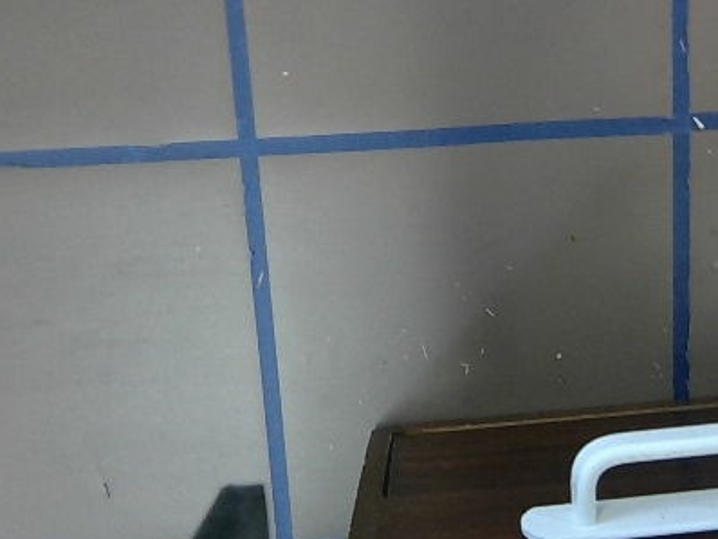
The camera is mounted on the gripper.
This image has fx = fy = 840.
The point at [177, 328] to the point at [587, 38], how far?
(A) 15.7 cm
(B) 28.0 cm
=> (B) 28.0 cm
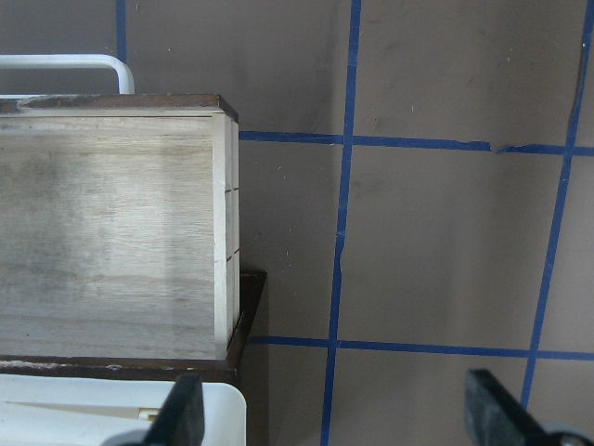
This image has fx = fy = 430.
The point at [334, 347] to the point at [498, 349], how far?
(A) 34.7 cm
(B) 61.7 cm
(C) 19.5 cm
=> (C) 19.5 cm
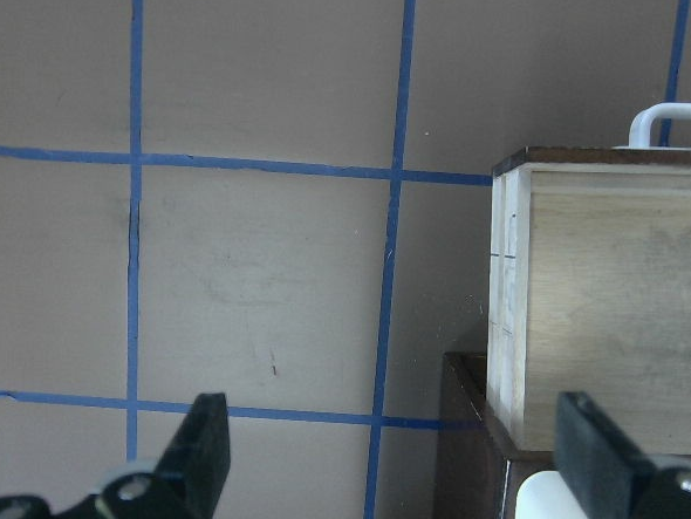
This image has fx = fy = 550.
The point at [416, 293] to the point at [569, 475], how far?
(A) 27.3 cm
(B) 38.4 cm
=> (B) 38.4 cm
